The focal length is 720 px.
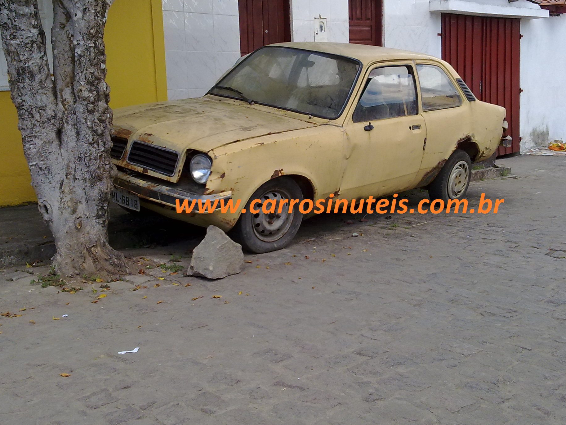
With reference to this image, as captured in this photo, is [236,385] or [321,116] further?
[321,116]

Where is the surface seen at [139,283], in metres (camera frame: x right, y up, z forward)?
(-1.06, -0.53, 5.39)

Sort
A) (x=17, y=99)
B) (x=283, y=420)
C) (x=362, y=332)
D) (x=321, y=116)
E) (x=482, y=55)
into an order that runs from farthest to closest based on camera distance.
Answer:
(x=482, y=55) → (x=321, y=116) → (x=17, y=99) → (x=362, y=332) → (x=283, y=420)

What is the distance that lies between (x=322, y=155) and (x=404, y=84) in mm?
1568

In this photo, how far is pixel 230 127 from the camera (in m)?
5.92

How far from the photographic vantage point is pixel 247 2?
967cm

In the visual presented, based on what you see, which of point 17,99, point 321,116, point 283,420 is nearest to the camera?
point 283,420

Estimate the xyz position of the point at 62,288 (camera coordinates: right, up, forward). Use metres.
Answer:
(-1.58, -0.54, 5.24)

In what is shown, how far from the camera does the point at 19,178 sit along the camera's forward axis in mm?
7624

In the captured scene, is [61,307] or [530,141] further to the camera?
[530,141]

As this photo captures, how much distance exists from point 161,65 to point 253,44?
1.71 metres

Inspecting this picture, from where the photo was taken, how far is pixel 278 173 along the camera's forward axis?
5900 millimetres

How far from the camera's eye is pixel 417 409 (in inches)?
136

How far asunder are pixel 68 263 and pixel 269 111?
2.30 m

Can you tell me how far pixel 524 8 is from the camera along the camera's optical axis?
13748 mm

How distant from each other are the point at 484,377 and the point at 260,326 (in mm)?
1429

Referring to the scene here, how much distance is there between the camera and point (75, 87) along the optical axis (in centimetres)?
534

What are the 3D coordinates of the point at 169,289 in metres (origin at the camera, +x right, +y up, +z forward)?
(-0.82, -0.56, 5.30)

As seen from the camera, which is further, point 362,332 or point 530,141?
point 530,141

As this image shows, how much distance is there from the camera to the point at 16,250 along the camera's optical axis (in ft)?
19.0

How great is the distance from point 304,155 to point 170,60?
11.0ft

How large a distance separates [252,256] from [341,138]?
1.31m

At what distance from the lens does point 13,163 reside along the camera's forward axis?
7568 mm
